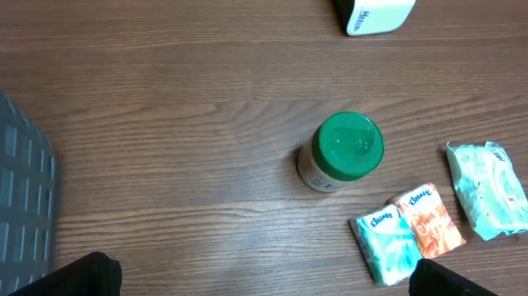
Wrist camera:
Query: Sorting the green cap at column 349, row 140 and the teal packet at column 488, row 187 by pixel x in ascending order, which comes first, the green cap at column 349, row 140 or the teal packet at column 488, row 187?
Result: the green cap
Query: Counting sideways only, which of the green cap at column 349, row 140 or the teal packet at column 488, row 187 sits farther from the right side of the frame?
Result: the green cap
